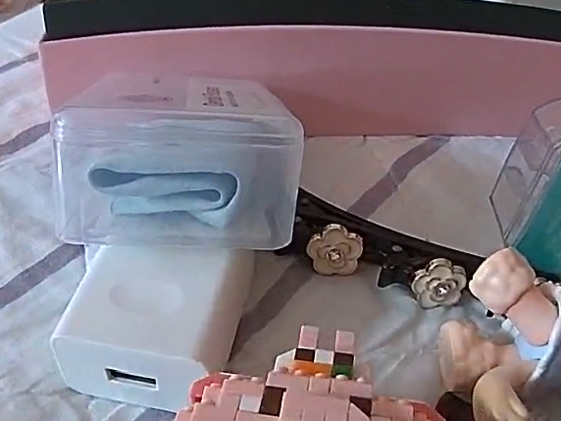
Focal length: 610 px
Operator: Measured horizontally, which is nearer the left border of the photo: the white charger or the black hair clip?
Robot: the white charger
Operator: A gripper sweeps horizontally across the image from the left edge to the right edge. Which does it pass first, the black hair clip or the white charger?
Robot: the white charger
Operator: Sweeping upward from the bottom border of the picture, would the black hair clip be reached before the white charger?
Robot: no
